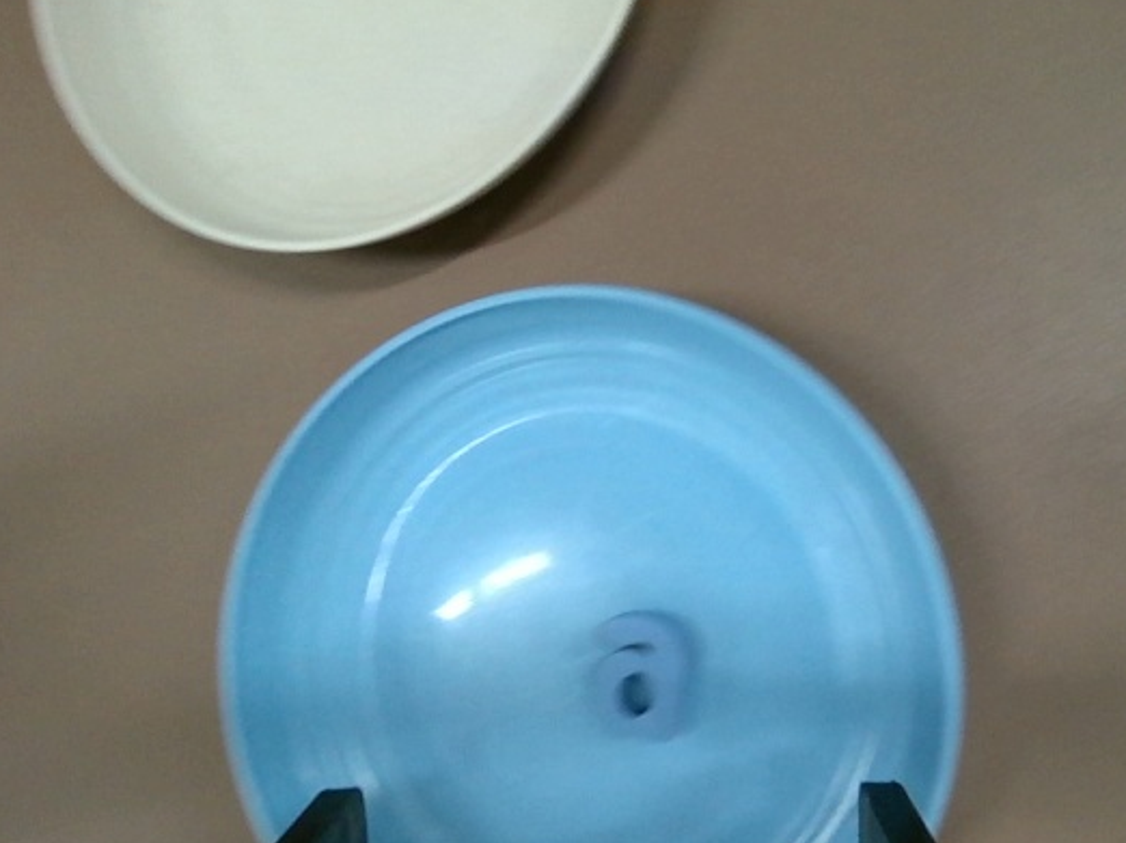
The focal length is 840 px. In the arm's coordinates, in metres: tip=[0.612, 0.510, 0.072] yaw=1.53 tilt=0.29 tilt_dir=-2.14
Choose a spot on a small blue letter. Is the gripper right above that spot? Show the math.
Small blue letter: at (641, 682)
Spot straight below the gripper: (692, 716)
Error right in the image ≈ -0.014 m
Error up in the image ≈ 0.009 m
Image right, in the arm's axes = (cos(yaw), sin(yaw)) = (cos(1.53), sin(1.53)) = (0.041, 0.999)
Image up, in the arm's axes = (-sin(yaw), cos(yaw)) = (-0.999, 0.041)
Move = error right * image right + error up * image up = -0.014 * (0.041, 0.999) + 0.009 * (-0.999, 0.041) = (-0.010, -0.014) m
Goal = tip + move = (0.612, 0.510) + (-0.010, -0.014) = (0.602, 0.496) m
Distance to move = sqrt((-0.010)^2 + (-0.014)^2) = 0.017 m
Lined up (within 0.02 m)? 0.017 < 0.02, so yes
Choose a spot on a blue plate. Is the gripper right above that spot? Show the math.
Blue plate: at (408, 514)
Spot straight below the gripper: (692, 716)
Error right in the image ≈ -0.082 m
Error up in the image ≈ 0.057 m
Image right, in the arm's axes = (cos(yaw), sin(yaw)) = (cos(1.53), sin(1.53)) = (0.041, 0.999)
Image up, in the arm's axes = (-sin(yaw), cos(yaw)) = (-0.999, 0.041)
Move = error right * image right + error up * image up = -0.082 * (0.041, 0.999) + 0.057 * (-0.999, 0.041) = (-0.060, -0.080) m
Goal = tip + move = (0.612, 0.510) + (-0.060, -0.080) = (0.552, 0.430) m
Distance to move = sqrt((-0.060)^2 + (-0.080)^2) = 0.100 m
Lined up (within 0.02 m)? 0.100 >= 0.02, so no
